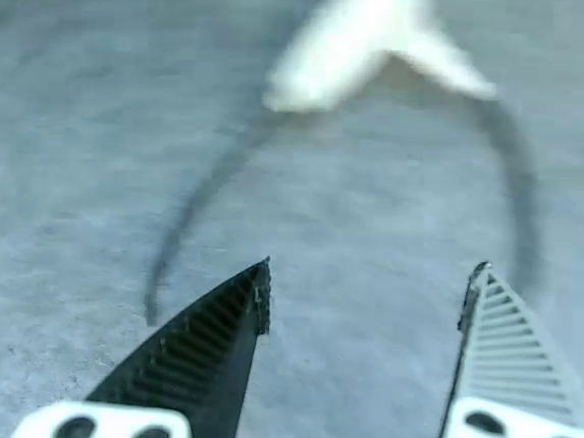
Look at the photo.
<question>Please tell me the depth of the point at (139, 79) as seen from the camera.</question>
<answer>7.9 inches</answer>
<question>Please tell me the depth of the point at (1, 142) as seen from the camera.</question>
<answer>8.6 inches</answer>
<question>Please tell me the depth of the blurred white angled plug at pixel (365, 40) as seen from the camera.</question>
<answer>6.6 inches</answer>
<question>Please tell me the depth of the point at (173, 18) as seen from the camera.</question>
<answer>7.5 inches</answer>
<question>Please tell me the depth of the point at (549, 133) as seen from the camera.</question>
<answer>7.3 inches</answer>
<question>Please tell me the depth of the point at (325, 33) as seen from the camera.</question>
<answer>6.7 inches</answer>
